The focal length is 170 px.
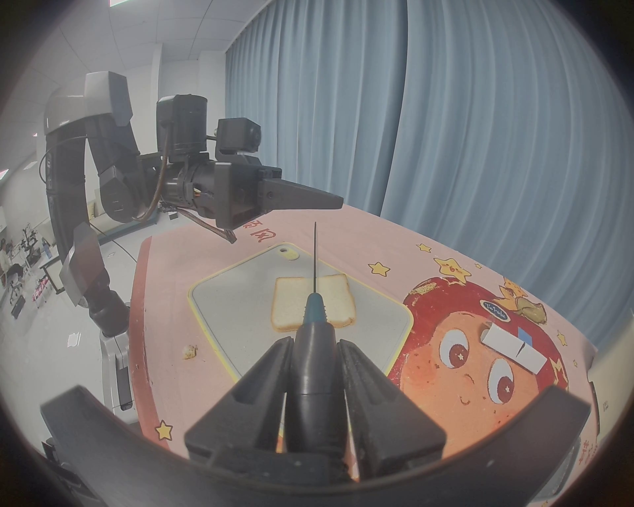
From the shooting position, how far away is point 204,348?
0.149 m

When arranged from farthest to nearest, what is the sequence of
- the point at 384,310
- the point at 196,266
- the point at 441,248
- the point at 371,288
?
the point at 441,248 → the point at 196,266 → the point at 371,288 → the point at 384,310

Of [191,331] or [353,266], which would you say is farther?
[353,266]

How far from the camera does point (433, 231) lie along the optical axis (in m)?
0.797

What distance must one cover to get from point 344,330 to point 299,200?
14.3cm

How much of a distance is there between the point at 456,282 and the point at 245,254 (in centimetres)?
38.6

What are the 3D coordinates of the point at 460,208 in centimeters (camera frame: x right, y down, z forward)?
(67.7, -21.3, 64.9)

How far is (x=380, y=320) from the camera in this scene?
0.625ft

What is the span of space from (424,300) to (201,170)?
0.320 m

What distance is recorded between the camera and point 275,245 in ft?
1.047

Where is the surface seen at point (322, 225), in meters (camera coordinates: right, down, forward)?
(0.015, -0.067, 0.411)

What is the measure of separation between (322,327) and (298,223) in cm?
35.5

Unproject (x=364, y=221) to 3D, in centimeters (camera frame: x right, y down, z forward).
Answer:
(12.8, -8.4, 44.6)

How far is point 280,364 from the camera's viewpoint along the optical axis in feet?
0.217

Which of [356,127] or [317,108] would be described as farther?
[317,108]

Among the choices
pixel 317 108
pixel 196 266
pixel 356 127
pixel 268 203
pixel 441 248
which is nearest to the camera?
pixel 268 203

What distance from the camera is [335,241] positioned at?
34.7 cm

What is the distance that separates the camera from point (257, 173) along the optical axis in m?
0.136

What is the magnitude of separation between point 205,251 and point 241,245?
0.241 feet

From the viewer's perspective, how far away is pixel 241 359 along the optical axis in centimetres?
14.5

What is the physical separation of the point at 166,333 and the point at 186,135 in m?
0.221

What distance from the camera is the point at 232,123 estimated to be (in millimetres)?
115

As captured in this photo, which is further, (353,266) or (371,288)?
(353,266)
